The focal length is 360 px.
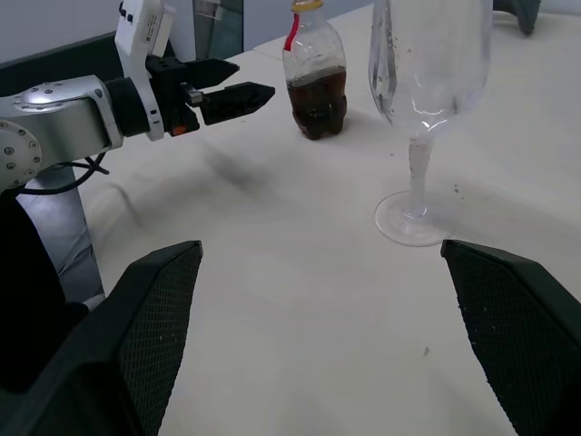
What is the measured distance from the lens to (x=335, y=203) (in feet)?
1.080

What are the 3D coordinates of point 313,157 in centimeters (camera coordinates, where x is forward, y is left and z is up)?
(39.1, -2.9, 6.6)

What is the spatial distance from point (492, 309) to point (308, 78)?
0.333 metres

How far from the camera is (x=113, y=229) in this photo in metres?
0.358

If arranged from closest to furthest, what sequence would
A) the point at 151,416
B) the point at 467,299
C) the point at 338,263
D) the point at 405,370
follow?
the point at 151,416, the point at 467,299, the point at 405,370, the point at 338,263

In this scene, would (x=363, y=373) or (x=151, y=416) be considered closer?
(x=151, y=416)

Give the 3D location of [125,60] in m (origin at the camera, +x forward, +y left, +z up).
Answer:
(0.273, 0.126, 0.123)

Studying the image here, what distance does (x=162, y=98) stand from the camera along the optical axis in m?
0.294

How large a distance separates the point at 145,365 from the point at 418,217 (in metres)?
0.271

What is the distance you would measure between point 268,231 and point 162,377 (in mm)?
246

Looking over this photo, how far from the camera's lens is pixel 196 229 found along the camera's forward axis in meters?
0.335

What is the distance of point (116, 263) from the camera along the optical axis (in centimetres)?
32.2

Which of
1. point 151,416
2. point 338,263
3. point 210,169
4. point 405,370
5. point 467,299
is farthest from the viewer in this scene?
point 210,169

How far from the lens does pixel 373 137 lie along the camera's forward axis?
40.3 cm

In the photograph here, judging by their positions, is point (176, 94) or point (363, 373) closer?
point (363, 373)

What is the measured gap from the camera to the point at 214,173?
1.316 ft

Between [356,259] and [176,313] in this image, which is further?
[356,259]

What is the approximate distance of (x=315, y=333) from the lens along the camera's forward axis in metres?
0.235

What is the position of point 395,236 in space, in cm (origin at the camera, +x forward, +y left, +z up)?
(28.6, -8.7, -1.5)

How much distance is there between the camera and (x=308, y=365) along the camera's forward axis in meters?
0.219

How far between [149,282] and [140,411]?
0.076ft

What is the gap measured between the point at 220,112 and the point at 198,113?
18.2 cm

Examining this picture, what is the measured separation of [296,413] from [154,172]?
32.3 cm
